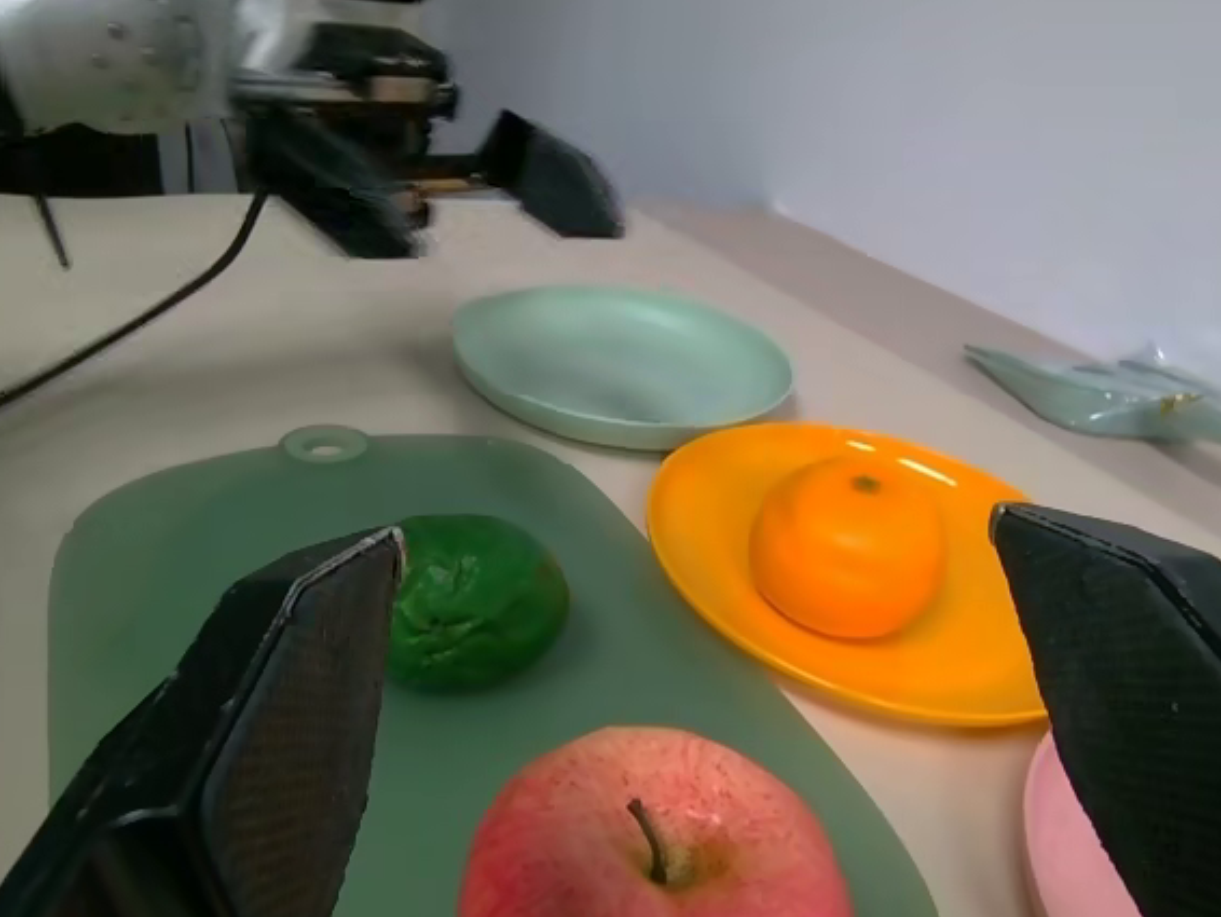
Which way should someone move the orange at pixel [848, 542] so it appears centred left-to-right in the photo, with the camera unchanged?
left
Reply with right or left: which side of the apple at pixel [652, 877] is the orange at pixel [848, 542] on in the image?
right
I'm curious, is the orange at pixel [848, 542] narrower than 4 cm? Reply YES or NO.
NO
To bring the orange at pixel [848, 542] to the bumpy dark-green oval fruit at pixel [479, 611], is the motion to the right or to the left in the image?
left
With the bumpy dark-green oval fruit at pixel [479, 611] as the destination, does the apple at pixel [652, 877] travel closer to the camera or farther from the camera?
farther
If a person carried the apple at pixel [652, 877] to the orange at pixel [848, 542], would they be moving it farther from the camera or closer to the camera?
farther
